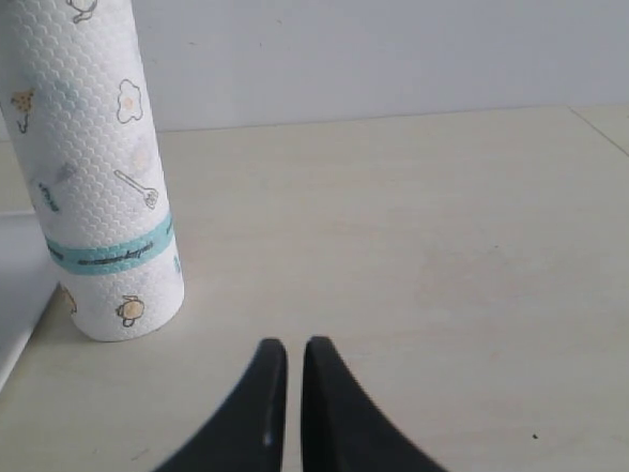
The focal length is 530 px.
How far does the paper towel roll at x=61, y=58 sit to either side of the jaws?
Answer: left: 11.8cm
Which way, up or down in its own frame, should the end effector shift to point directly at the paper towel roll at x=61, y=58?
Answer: up
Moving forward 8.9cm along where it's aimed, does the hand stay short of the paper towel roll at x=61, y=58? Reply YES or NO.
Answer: YES
